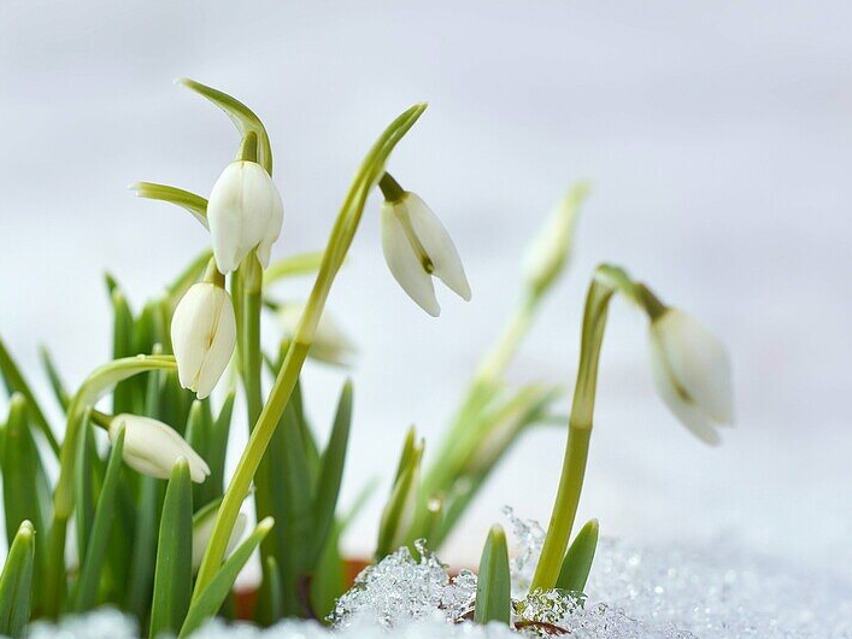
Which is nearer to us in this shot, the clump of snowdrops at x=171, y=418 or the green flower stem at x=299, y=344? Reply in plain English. Comparing the clump of snowdrops at x=171, y=418 and the green flower stem at x=299, y=344, the smaller distance from the camera belongs to the green flower stem.
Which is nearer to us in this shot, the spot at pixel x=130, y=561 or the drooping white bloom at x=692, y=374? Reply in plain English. Comparing the spot at pixel x=130, y=561 and the drooping white bloom at x=692, y=374, the smaller distance from the camera belongs to the drooping white bloom at x=692, y=374.
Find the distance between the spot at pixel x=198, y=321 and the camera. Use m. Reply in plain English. The camera is separated from the spot at pixel x=198, y=321 by 0.273m.
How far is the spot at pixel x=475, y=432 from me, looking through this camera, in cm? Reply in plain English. Relative to the camera, the spot at pixel x=475, y=432 sits at a depth of 39.0cm.
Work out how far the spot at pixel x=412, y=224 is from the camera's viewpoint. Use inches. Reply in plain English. The depth of the spot at pixel x=412, y=224 is 10.9in.
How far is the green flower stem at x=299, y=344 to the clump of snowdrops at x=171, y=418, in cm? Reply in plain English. Going straight from the green flower stem at x=299, y=344 to the clump of snowdrops at x=171, y=418 covers 5.9cm.
